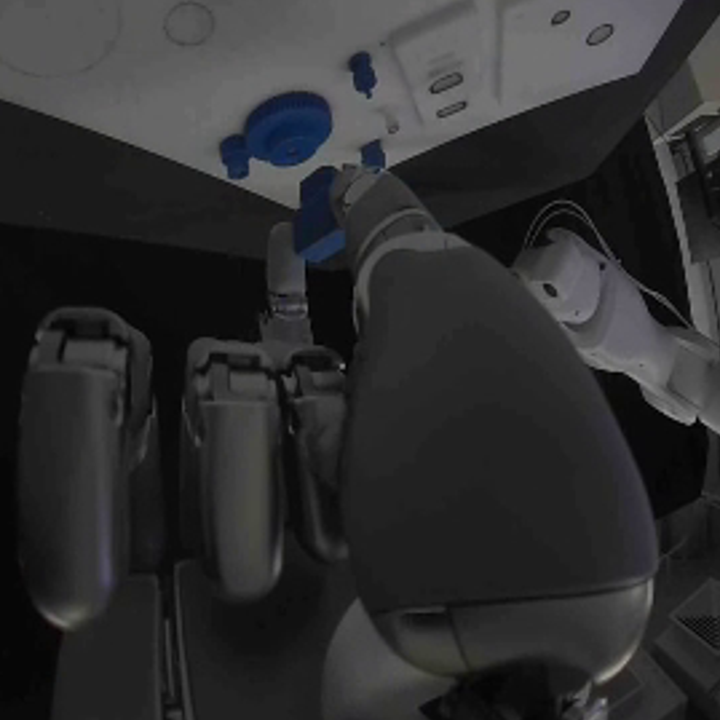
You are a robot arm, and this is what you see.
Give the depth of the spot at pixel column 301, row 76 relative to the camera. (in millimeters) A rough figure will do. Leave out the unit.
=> 182
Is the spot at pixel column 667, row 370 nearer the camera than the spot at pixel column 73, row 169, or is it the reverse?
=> spot at pixel column 73, row 169
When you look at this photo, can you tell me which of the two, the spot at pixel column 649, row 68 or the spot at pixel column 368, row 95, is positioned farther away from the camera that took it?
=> spot at pixel column 649, row 68
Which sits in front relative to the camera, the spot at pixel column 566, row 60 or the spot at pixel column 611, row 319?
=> spot at pixel column 566, row 60
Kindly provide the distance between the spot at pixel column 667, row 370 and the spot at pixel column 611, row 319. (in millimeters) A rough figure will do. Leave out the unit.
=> 180
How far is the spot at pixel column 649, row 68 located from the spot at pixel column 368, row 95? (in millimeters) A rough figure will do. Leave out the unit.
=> 315
